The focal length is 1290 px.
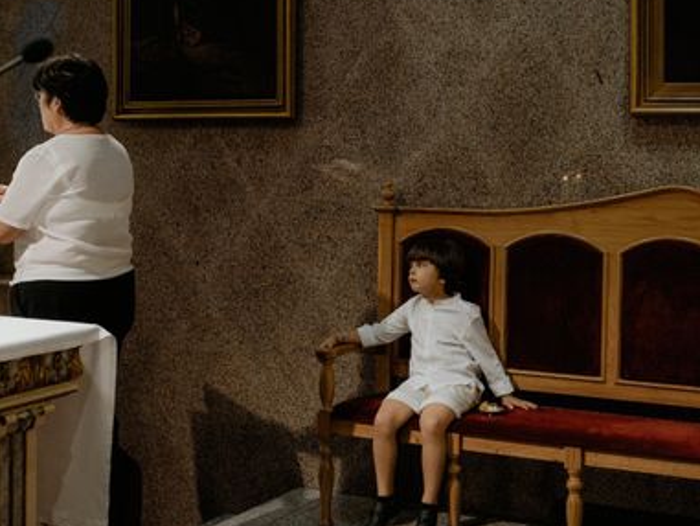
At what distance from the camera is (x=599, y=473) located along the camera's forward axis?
5.08 m

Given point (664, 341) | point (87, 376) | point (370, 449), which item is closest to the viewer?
point (87, 376)

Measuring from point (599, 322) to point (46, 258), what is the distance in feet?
6.73

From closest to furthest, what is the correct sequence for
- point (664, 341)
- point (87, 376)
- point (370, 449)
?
1. point (87, 376)
2. point (664, 341)
3. point (370, 449)

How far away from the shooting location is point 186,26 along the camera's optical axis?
601 cm

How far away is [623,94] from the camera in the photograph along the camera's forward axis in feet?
16.4

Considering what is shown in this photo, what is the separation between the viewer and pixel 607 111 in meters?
5.03

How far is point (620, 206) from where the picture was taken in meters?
4.85

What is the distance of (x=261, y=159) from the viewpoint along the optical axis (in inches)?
231

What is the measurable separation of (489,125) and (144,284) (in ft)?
6.36

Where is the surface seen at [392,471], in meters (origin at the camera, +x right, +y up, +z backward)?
(0.16, -0.79, -4.89)

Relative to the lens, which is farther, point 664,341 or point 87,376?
point 664,341

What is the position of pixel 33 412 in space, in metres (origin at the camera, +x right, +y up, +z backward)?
(-0.86, -0.41, -3.59)

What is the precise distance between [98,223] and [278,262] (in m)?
1.30

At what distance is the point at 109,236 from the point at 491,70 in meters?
1.69

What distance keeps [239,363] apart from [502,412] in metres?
1.60

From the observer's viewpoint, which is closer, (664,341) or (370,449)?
(664,341)

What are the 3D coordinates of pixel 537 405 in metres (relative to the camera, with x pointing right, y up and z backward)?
(0.74, -0.56, -5.03)

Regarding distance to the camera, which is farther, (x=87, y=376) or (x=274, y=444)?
(x=274, y=444)

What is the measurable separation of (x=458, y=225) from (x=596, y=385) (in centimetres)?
86

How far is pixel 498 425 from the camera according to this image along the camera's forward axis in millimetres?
4652

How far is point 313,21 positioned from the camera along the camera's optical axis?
5.70 m

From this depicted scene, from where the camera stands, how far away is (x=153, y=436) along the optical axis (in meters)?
6.25
